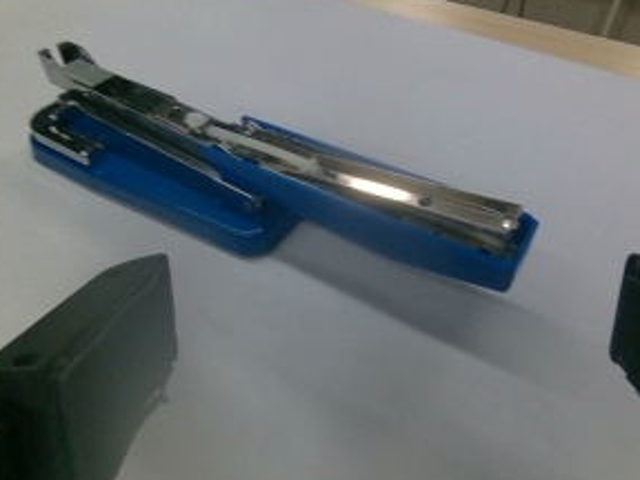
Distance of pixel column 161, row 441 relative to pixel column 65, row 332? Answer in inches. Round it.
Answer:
3 in
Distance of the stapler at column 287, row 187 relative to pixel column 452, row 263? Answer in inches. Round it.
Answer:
2 in
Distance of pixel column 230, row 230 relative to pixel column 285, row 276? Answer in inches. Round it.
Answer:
1 in
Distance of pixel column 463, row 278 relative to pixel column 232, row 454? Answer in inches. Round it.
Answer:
3 in
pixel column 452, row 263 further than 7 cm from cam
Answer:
yes
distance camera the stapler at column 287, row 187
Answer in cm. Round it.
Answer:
16 cm
